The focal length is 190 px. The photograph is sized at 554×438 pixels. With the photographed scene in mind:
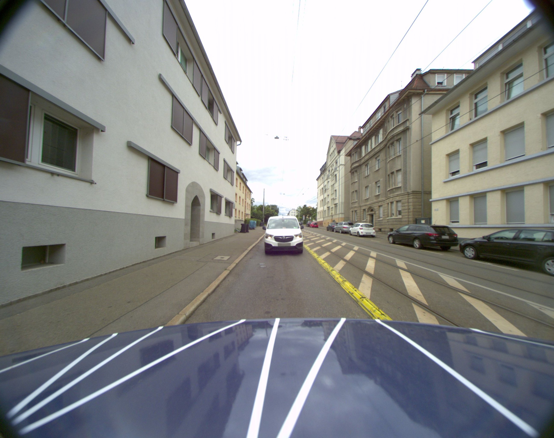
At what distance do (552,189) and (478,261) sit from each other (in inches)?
193

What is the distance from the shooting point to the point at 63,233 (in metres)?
3.79

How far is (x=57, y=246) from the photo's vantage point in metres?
3.70

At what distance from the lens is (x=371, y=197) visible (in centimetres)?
2656

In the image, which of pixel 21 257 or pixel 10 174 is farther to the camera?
pixel 21 257

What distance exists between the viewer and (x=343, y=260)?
813 centimetres

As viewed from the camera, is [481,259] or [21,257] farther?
[481,259]

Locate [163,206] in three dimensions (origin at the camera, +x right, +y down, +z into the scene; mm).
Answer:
(-4151, -539, 7035)

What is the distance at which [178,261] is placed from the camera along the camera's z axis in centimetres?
703

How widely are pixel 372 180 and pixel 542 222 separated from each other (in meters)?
18.3

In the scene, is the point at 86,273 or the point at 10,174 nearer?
the point at 10,174

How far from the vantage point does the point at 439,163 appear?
48.3ft

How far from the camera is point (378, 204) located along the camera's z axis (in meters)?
24.7

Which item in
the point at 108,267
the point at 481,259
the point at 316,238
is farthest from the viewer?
the point at 316,238

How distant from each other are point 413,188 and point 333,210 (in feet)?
80.8

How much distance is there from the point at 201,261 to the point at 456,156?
17690 millimetres

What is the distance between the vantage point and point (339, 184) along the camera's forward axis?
39.4 metres

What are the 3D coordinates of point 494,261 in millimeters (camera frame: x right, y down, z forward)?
(9391, 1747, 8427)

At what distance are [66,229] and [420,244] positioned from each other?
14.3 metres

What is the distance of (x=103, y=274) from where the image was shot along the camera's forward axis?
4690 mm

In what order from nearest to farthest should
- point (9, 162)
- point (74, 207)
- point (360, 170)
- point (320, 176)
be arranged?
point (9, 162) < point (74, 207) < point (360, 170) < point (320, 176)

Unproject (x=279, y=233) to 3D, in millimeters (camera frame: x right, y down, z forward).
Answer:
(75, 597, 9184)

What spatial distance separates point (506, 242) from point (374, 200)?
19.3 m
